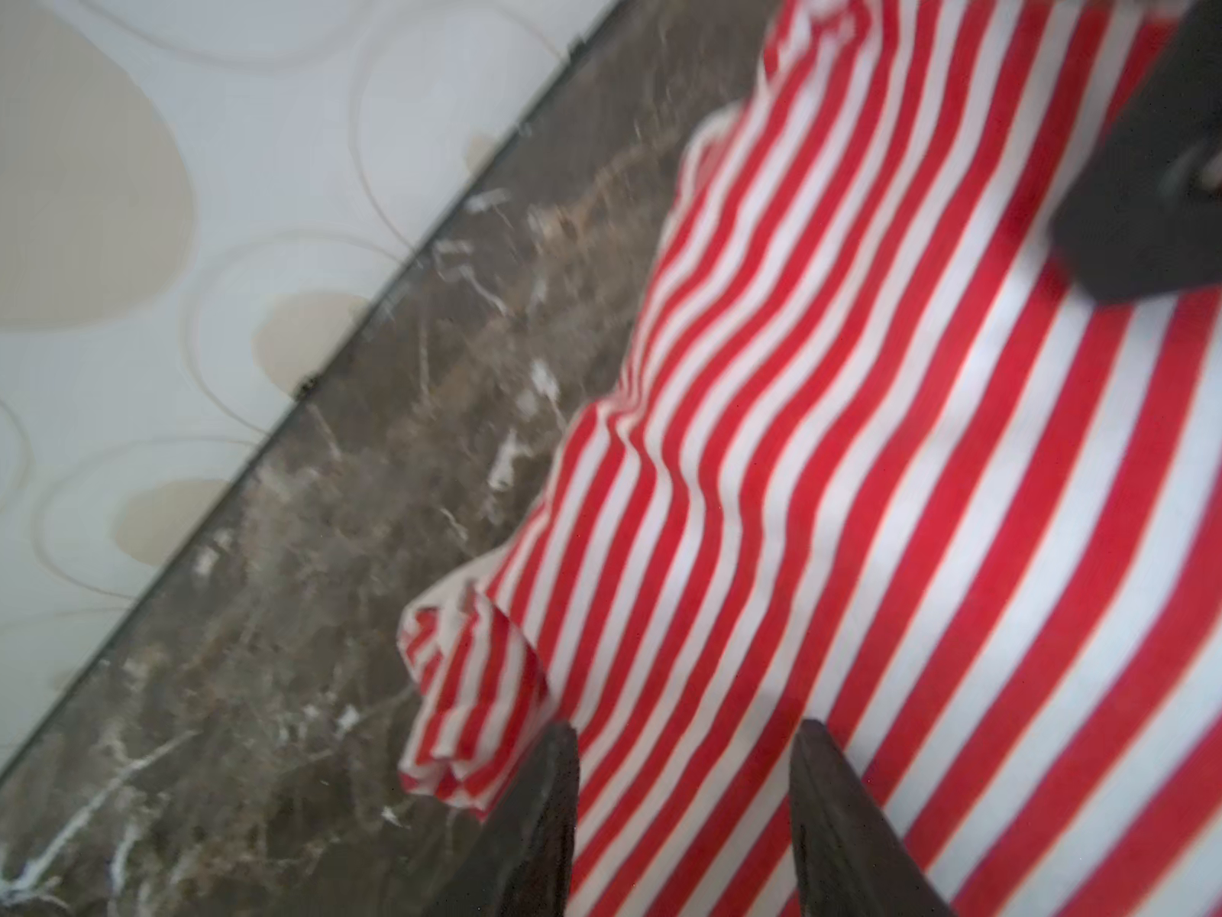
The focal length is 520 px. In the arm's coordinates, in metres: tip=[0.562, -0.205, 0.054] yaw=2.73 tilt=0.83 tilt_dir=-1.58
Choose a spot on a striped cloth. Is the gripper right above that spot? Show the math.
Striped cloth: pixel (936, 507)
Going straight down, the gripper lands at: (704, 741)
Gap right in the image ~ 0.049 m
Gap up in the image ~ 0.039 m
Image right, in the arm's axes = (cos(yaw), sin(yaw)) = (cos(2.73), sin(2.73)) = (-0.916, 0.400)
Image up, in the arm's axes = (-sin(yaw), cos(yaw)) = (-0.400, -0.916)
Move = gap right * image right + gap up * image up = 0.049 * (-0.916, 0.400) + 0.039 * (-0.400, -0.916) = (-0.060, -0.016) m
Goal = tip + move = (0.562, -0.205) + (-0.060, -0.016) = (0.502, -0.221) m
Length of the move = sqrt((-0.060)**2 + (-0.016)**2) = 0.062 m
Lined up (within 0.02 m)? 0.062 >= 0.02, so no
